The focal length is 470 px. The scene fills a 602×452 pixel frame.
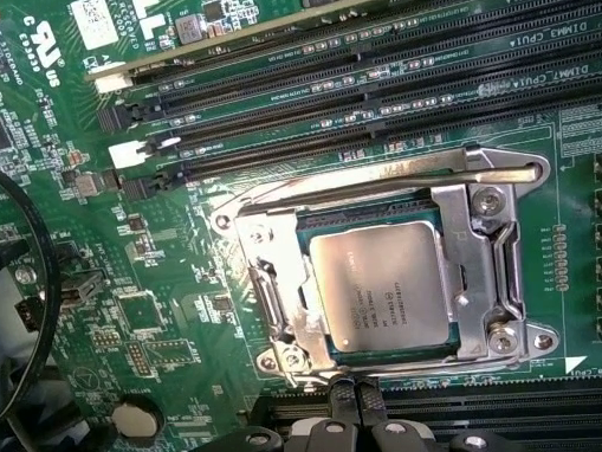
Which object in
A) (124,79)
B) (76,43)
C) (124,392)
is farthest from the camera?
(124,392)

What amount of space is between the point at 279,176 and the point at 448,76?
0.06 m

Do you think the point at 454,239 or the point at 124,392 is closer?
the point at 454,239

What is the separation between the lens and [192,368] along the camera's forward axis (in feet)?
0.60

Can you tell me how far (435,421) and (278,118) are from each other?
4.67 inches

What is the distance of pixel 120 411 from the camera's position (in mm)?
194

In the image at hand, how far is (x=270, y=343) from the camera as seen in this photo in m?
0.16

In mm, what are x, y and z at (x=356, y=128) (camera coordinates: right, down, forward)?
(16, -28, 133)

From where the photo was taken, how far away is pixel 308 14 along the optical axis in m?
0.12

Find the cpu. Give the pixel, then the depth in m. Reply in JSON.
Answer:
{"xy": [377, 283], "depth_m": 0.142}

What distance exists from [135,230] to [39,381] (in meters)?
0.13

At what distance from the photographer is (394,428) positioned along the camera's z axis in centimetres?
10.5

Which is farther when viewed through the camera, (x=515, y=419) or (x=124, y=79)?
(x=515, y=419)

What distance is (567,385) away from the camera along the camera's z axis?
0.15 metres

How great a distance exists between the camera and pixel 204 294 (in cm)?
16.9

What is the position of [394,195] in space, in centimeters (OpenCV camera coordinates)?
(2.7, -0.9, 13.7)

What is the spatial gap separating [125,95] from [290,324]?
9.1 centimetres

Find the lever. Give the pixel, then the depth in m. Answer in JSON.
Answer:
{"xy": [458, 175], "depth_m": 0.130}

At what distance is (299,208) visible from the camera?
0.468 feet
